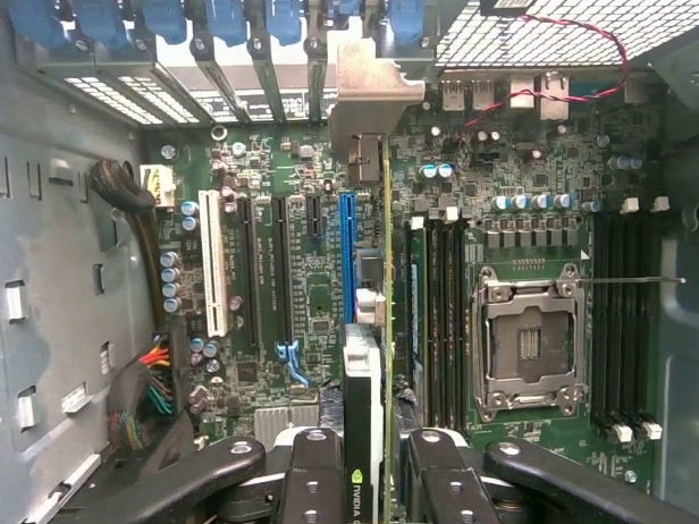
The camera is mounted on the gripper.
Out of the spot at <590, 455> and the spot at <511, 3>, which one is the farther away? spot at <590, 455>
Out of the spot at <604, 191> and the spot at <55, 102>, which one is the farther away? spot at <604, 191>
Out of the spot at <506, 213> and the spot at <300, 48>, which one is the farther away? spot at <506, 213>
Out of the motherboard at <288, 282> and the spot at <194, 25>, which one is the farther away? motherboard at <288, 282>
